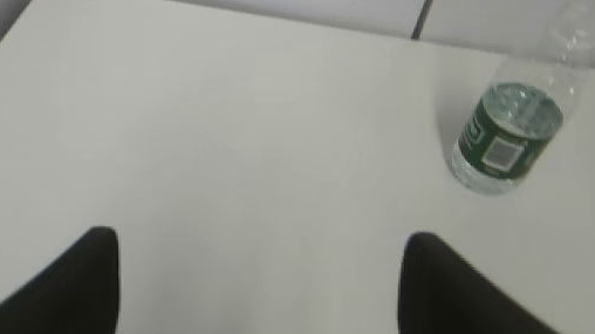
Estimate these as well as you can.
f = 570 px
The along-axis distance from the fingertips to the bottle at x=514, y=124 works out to 0.304 m.
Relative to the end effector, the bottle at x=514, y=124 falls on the right.
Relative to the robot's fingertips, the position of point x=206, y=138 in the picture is higher.
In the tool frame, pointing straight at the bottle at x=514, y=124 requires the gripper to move down.
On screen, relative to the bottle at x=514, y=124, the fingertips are lower.
